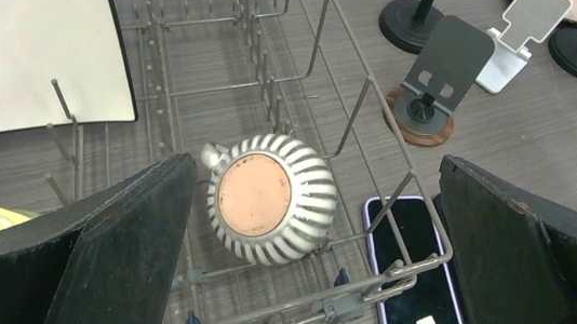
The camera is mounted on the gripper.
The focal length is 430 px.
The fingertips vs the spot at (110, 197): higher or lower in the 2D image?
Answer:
Higher
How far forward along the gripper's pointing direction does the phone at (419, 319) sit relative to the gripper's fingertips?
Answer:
Around 0.7in
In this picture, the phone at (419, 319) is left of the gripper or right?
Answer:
Right
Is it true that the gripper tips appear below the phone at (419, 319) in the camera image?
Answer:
No
